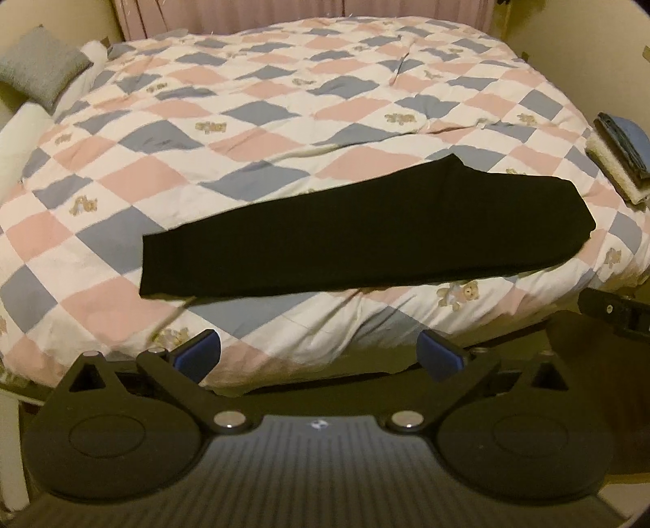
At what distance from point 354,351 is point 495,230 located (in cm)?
32.5

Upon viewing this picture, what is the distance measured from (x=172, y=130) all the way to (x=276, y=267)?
1.520 feet

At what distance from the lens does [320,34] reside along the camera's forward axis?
3.346 ft

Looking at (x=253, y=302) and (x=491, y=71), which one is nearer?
(x=253, y=302)

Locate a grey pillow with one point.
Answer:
(39,75)

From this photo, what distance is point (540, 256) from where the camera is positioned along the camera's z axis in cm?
45.3

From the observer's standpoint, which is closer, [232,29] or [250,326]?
[250,326]

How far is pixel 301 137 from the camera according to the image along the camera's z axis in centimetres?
67.3

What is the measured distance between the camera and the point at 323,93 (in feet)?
2.564

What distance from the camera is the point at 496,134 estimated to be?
2.190 feet

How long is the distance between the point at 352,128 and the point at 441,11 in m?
1.852

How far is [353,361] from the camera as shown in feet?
1.544

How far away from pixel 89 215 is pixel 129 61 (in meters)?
0.842

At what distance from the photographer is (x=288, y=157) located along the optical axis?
2.048 feet

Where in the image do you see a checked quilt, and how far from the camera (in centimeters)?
[260,134], 67.3 centimeters

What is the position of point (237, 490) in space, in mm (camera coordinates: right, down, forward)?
(-14, 39, 40)

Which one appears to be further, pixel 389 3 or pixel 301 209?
pixel 389 3

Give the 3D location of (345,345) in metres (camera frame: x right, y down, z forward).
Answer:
(0.037, 0.127, 0.439)

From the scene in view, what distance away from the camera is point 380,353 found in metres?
0.467
